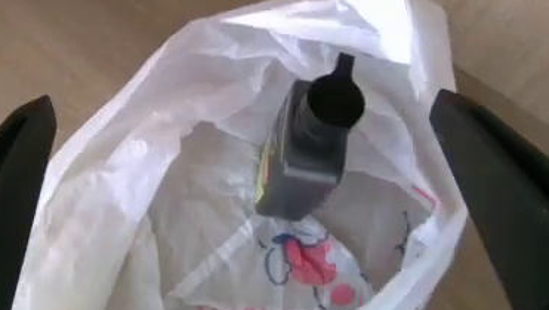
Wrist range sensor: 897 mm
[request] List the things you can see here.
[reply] A dark bottle, a white plastic bag with a red and blue print, two black gripper fingers and a brown surface.
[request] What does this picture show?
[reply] A dark bottle sits inside an open white plastic bag on a brownish surface, with black gripper fingers at the left and right edges.
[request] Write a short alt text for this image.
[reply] Dark bottle in an open white plastic bag, seen from above between two gripper fingers.
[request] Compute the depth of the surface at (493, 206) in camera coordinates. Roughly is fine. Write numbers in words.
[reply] Four inches
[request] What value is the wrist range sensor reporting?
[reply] The wrist range sensor reports 897 mm.
